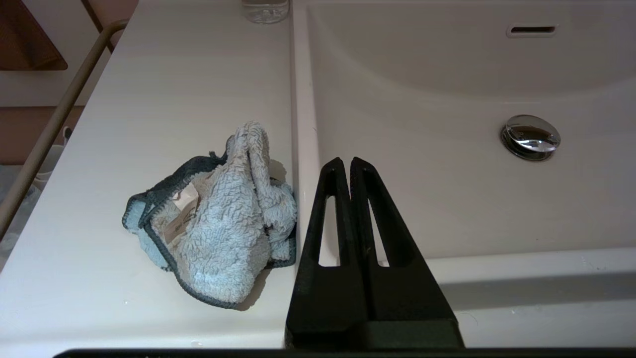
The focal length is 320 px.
Is there a sink basin in this image?
Yes.

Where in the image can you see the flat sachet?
Not in view.

Point to the counter.
(174, 85)

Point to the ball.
Not in frame.

